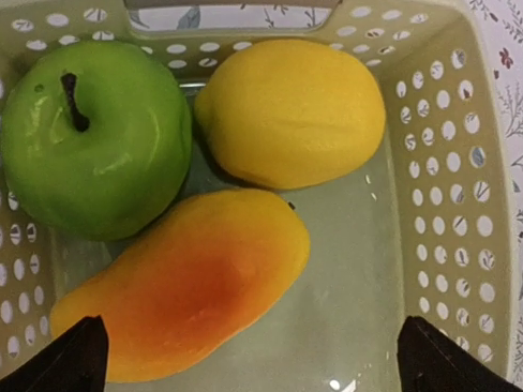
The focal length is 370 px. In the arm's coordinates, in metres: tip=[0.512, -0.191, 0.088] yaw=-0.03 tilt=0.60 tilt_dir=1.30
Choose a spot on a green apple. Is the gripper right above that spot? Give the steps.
Green apple: pixel (96, 125)
Going straight down, the gripper lands at: (237, 307)
Offset right in the picture ~ -0.050 m
Offset up in the picture ~ 0.064 m
Picture right, in the arm's axes = (cos(yaw), sin(yaw)) = (cos(-0.03), sin(-0.03)) = (1.000, -0.030)
Picture up, in the arm's axes = (-sin(yaw), cos(yaw)) = (0.030, 1.000)
Move = offset right * picture right + offset up * picture up = -0.050 * (1.000, -0.030) + 0.064 * (0.030, 1.000) = (-0.048, 0.066) m
Target = tip + move = (0.512, -0.191) + (-0.048, 0.066) = (0.464, -0.125) m
Distance to move = sqrt((-0.048)**2 + 0.066**2) = 0.082 m
Lined up (within 0.02 m)? 0.082 >= 0.02, so no
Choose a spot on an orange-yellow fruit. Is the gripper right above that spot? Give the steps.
Orange-yellow fruit: pixel (206, 272)
Going straight down, the gripper lands at: (237, 307)
Offset right in the picture ~ -0.011 m
Offset up in the picture ~ 0.014 m
Picture right, in the arm's axes = (cos(yaw), sin(yaw)) = (cos(-0.03), sin(-0.03)) = (1.000, -0.030)
Picture up, in the arm's axes = (-sin(yaw), cos(yaw)) = (0.030, 1.000)
Move = offset right * picture right + offset up * picture up = -0.011 * (1.000, -0.030) + 0.014 * (0.030, 1.000) = (-0.011, 0.014) m
Target = tip + move = (0.512, -0.191) + (-0.011, 0.014) = (0.501, -0.177) m
Distance to move = sqrt((-0.011)**2 + 0.014**2) = 0.018 m
Lined up (within 0.02 m)? 0.018 < 0.02, so yes
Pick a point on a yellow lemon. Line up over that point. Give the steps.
Yellow lemon: pixel (292, 111)
Going straight down, the gripper lands at: (237, 307)
Offset right in the picture ~ 0.020 m
Offset up in the picture ~ 0.074 m
Picture right, in the arm's axes = (cos(yaw), sin(yaw)) = (cos(-0.03), sin(-0.03)) = (1.000, -0.030)
Picture up, in the arm's axes = (-sin(yaw), cos(yaw)) = (0.030, 1.000)
Move = offset right * picture right + offset up * picture up = 0.020 * (1.000, -0.030) + 0.074 * (0.030, 1.000) = (0.022, 0.073) m
Target = tip + move = (0.512, -0.191) + (0.022, 0.073) = (0.534, -0.118) m
Distance to move = sqrt(0.022**2 + 0.073**2) = 0.076 m
Lined up before the move (within 0.02 m)? 0.076 >= 0.02, so no
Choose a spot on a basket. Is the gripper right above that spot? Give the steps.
Basket: pixel (428, 251)
Going straight down, the gripper lands at: (237, 307)
Offset right in the picture ~ 0.102 m
Offset up in the picture ~ 0.013 m
Picture right, in the arm's axes = (cos(yaw), sin(yaw)) = (cos(-0.03), sin(-0.03)) = (1.000, -0.030)
Picture up, in the arm's axes = (-sin(yaw), cos(yaw)) = (0.030, 1.000)
Move = offset right * picture right + offset up * picture up = 0.102 * (1.000, -0.030) + 0.013 * (0.030, 1.000) = (0.102, 0.010) m
Target = tip + move = (0.512, -0.191) + (0.102, 0.010) = (0.614, -0.181) m
Distance to move = sqrt(0.102**2 + 0.010**2) = 0.102 m
Lined up (within 0.02 m)? 0.102 >= 0.02, so no
